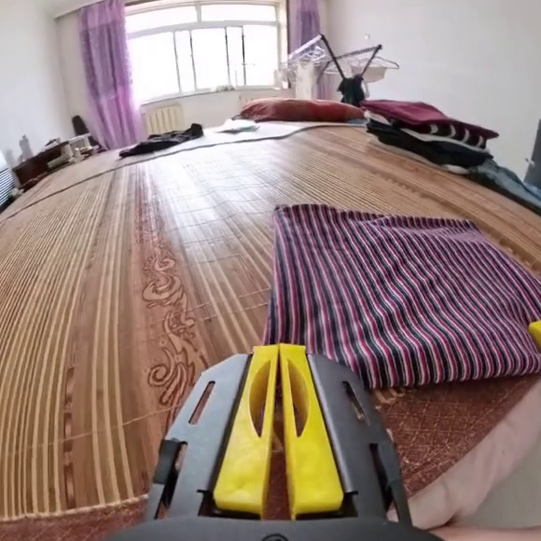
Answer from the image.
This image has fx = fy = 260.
The surface at (186, 371) or the surface at (257, 268), farther from camera?
(A) the surface at (186, 371)
(B) the surface at (257, 268)
-> B
How far is the surface at (227, 215) beyond the surface at (227, 264) as seen from the camera?
(A) 137mm
(B) 48mm
(C) 81mm
-> A
Can you see whether the surface at (446, 144) or the surface at (342, 219) is farther from the camera?
(A) the surface at (342, 219)
(B) the surface at (446, 144)
-> B
What is the distance between the camera and the surface at (165, 173)?
(A) 785mm
(B) 1580mm
(C) 1114mm
-> A
